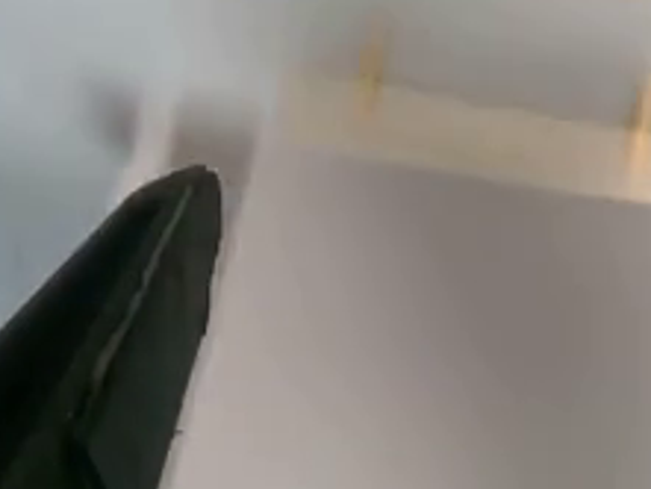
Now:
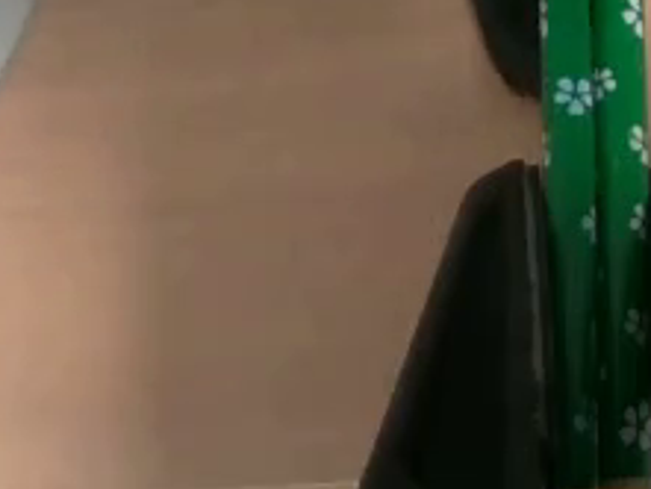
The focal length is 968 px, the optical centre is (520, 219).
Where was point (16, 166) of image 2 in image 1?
out of view
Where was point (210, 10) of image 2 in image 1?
out of view
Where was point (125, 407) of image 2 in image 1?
out of view
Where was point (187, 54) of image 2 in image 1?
out of view
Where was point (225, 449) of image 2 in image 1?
out of view
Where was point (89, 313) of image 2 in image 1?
out of view
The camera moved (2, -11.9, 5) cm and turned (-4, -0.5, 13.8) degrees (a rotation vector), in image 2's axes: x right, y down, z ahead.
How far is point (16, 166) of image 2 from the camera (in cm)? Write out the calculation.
Same point in image 1: out of view, so can't triangulate
Depth ≈ 16.3 cm
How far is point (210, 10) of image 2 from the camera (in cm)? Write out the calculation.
Same point in image 1: out of view, so can't triangulate
Depth ≈ 16.8 cm
